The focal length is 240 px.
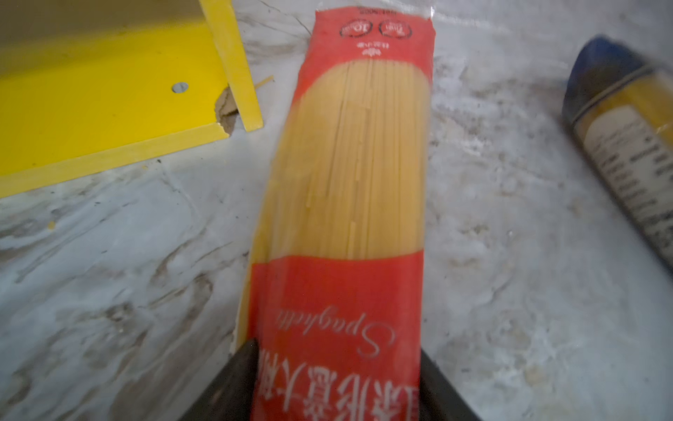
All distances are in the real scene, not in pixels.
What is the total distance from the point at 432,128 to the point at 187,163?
15.6 cm

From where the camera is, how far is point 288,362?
63mm

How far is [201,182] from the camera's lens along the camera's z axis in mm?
135

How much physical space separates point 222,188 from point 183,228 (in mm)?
28

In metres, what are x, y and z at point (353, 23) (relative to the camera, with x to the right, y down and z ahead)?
(0.013, -0.109, 0.139)

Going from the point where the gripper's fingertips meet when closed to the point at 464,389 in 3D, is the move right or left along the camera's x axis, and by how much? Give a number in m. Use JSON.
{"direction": "right", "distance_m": 0.056}

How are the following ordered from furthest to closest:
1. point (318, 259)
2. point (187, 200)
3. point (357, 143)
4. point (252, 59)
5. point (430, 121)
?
point (252, 59)
point (430, 121)
point (187, 200)
point (357, 143)
point (318, 259)

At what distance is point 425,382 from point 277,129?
144 mm

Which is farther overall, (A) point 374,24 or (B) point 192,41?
(B) point 192,41

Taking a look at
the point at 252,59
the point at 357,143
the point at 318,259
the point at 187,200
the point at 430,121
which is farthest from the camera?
the point at 252,59

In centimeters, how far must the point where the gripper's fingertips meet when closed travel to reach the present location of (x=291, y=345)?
3.6

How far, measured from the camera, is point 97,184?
0.132 meters

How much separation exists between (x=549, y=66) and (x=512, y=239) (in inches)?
6.40

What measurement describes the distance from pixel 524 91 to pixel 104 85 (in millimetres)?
290

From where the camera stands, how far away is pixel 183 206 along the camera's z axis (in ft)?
0.421

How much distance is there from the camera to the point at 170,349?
3.96 inches

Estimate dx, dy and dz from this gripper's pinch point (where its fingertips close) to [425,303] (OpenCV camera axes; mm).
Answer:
(45, -14, 18)

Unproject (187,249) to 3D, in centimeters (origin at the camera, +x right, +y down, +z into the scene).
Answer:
(-7.3, 1.4, 11.9)

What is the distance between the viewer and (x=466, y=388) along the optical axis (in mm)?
98

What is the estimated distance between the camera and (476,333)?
0.107m

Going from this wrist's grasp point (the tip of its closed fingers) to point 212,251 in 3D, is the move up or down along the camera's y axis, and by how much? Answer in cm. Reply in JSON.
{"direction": "up", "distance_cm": 3.7}

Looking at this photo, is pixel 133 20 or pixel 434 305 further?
pixel 133 20

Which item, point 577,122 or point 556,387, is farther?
point 577,122

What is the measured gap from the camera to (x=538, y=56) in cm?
19.6

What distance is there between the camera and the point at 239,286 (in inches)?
4.40

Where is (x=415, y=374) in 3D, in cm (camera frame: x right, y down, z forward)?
(2.2, 3.8, 6.3)

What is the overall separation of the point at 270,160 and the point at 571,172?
187mm
